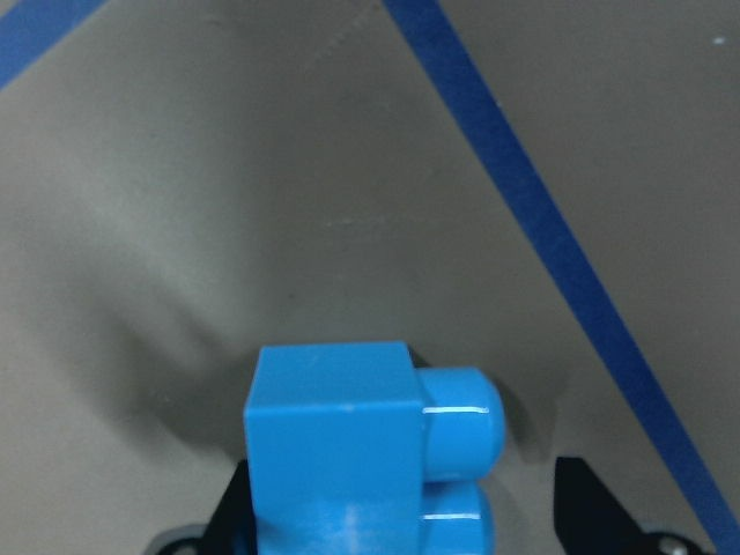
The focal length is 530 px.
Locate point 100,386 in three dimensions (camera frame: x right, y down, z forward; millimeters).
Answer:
(-70, 28, 135)

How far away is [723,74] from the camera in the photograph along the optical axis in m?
0.12

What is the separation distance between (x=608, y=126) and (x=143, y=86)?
10.5 centimetres

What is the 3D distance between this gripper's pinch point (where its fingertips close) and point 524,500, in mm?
33

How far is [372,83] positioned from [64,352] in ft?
0.32

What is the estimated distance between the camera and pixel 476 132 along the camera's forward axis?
4.85 inches

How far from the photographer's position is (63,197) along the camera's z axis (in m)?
0.12

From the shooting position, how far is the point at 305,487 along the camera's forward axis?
117 mm

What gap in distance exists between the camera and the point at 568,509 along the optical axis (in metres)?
0.14

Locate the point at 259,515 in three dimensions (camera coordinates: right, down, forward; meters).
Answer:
(-0.026, 0.053, 0.119)

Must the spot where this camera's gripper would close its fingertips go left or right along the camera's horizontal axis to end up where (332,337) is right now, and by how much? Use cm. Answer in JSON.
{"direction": "left", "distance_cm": 2.3}

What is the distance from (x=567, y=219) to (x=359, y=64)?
62 mm

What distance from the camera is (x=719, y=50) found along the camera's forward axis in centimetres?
12.1

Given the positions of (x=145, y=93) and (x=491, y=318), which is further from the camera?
(x=491, y=318)

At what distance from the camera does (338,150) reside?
0.12m

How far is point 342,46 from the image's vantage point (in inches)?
4.51

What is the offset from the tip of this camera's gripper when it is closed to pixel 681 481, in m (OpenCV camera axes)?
(0.081, 0.004, 0.001)

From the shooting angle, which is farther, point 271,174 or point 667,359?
point 667,359

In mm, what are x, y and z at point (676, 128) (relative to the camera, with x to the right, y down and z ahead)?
(72, -35, 126)

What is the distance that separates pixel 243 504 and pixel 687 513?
13.6 centimetres

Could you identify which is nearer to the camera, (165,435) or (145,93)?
(145,93)

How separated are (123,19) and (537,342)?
0.12 meters

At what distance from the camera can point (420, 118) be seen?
121 mm

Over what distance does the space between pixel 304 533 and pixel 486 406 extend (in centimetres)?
5.0
